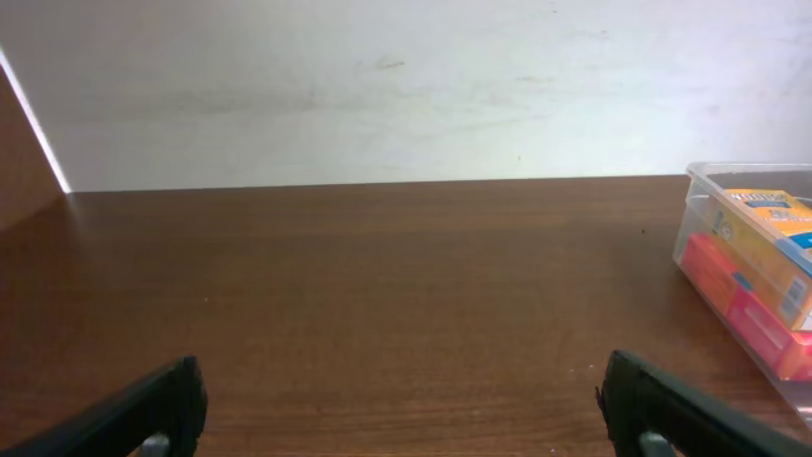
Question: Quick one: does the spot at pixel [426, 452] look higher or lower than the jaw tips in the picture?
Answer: lower

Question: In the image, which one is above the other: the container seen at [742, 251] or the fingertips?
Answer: the container seen at [742, 251]

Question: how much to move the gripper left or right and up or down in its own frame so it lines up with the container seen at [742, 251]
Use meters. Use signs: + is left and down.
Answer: -0.268, 0.087

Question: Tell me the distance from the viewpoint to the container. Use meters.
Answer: 0.324

